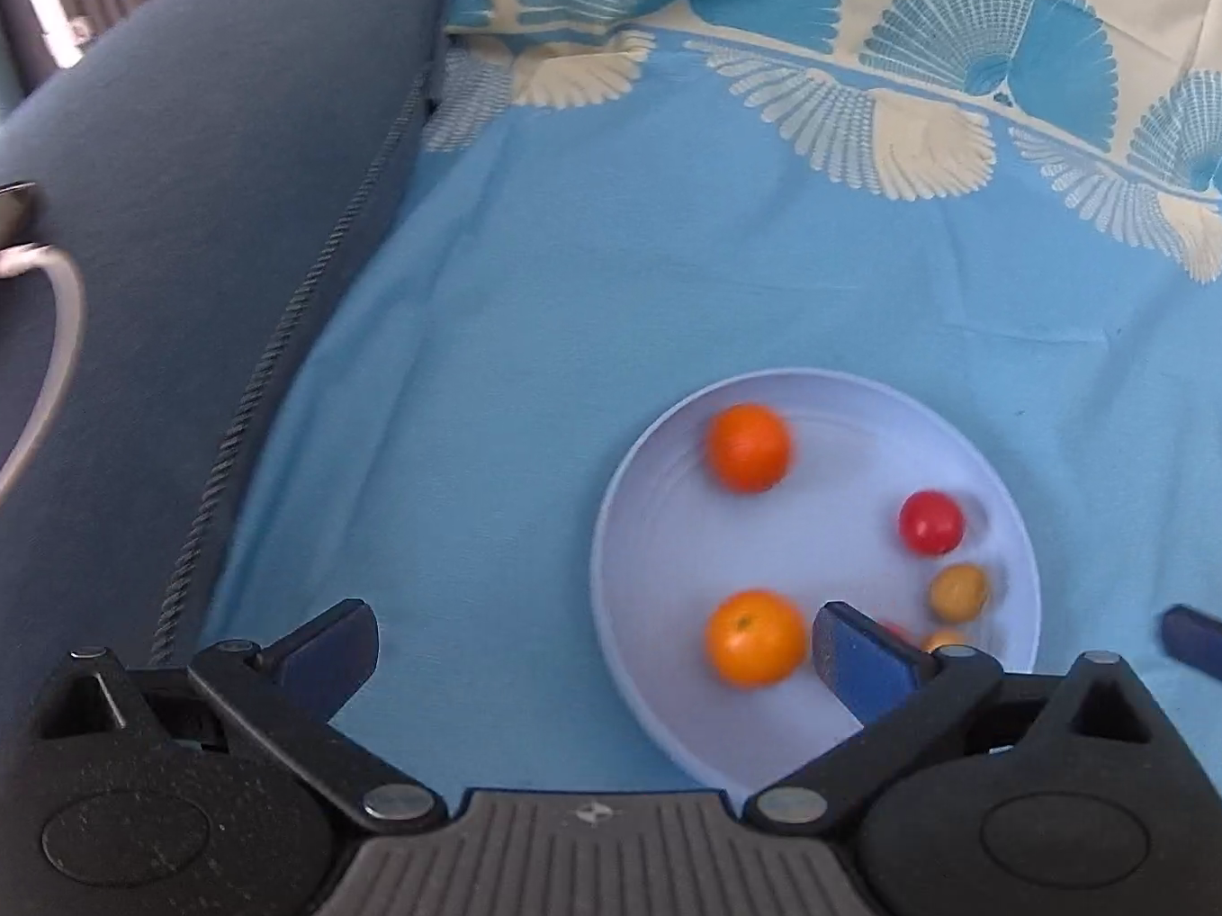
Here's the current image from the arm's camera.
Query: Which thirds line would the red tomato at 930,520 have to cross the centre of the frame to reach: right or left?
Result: Left
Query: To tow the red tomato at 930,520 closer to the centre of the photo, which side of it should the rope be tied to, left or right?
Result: Left
